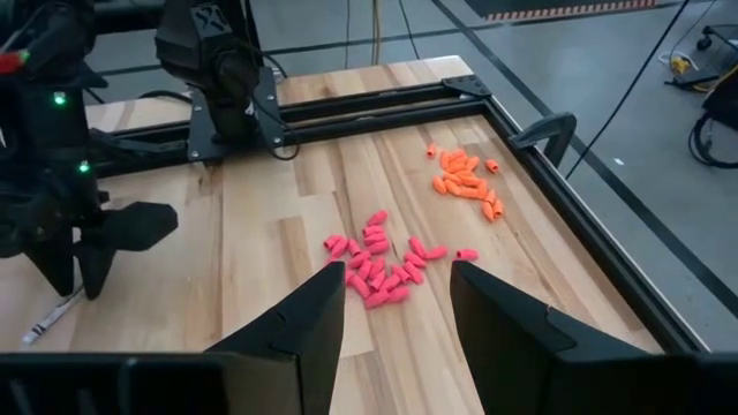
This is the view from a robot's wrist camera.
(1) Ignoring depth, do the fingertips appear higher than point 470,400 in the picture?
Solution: yes
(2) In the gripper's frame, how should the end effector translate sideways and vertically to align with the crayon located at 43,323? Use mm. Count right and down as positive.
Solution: -320, 171
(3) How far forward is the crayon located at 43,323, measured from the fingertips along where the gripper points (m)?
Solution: 0.198
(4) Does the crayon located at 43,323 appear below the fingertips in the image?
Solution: yes
